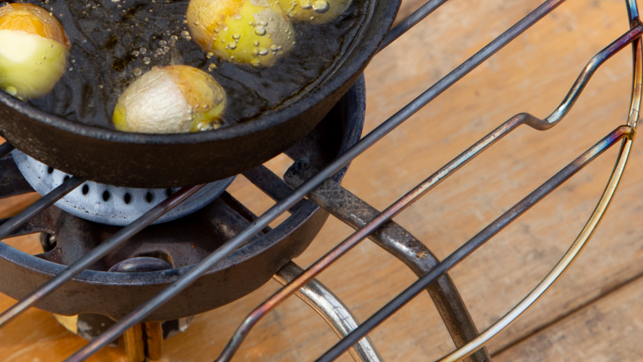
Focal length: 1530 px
(1) Which is closer to the camera if you compare the skillet rim and the burner head near <89, 232>?
Solution: the skillet rim
(2) Which is closer to the camera if you compare point <540, 144> and the perforated burner plate?
Solution: the perforated burner plate
(3) Which is closer to the camera if you compare point <465, 187> and point <229, 5>?
Solution: point <229, 5>
(4) Camera-to-point <379, 174> range?
Solution: 61.6cm
